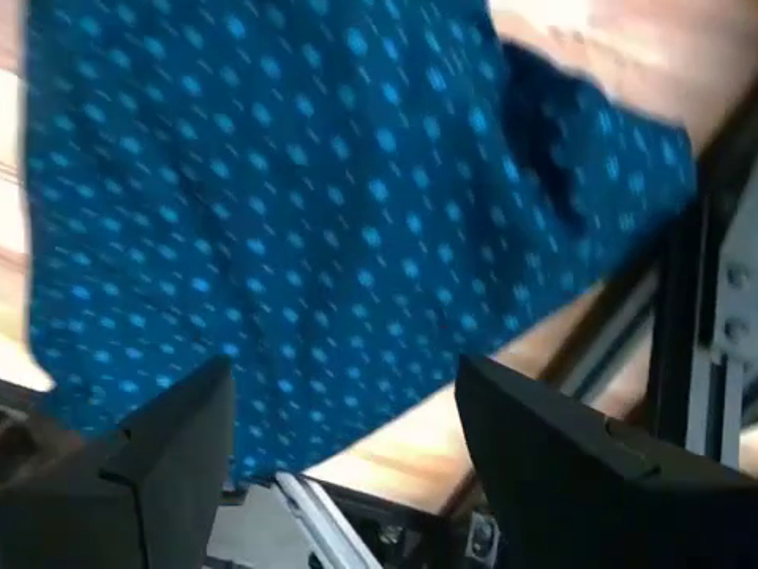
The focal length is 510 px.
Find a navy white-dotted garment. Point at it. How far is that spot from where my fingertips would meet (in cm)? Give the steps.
Where the fingertips would meet: pixel (355, 373), depth: about 10.9 cm
Navy white-dotted garment: pixel (335, 187), depth: about 17.4 cm
Forward = object depth - fingertip depth = 17.4 - 10.9 = 6.5 cm
Right of the fingertips: about -0.1 cm
Down from the fingertips: about -5.2 cm
Distance = sqrt(forward^2 + right^2 + down^2) = sqrt(6.5^2 + (-0.1)^2 + (-5.2)^2) = 8.3 cm
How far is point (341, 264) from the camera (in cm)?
18.5
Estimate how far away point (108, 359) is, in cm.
25.9
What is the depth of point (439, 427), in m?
0.292
